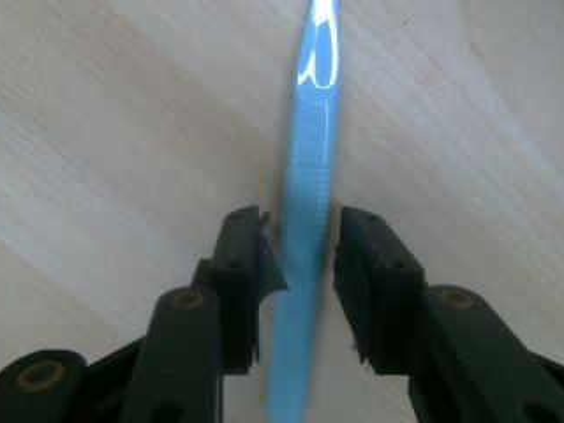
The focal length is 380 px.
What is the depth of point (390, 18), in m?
0.10
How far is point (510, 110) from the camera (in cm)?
10.3
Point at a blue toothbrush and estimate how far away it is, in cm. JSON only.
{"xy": [319, 74], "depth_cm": 10.1}
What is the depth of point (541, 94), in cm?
10.2
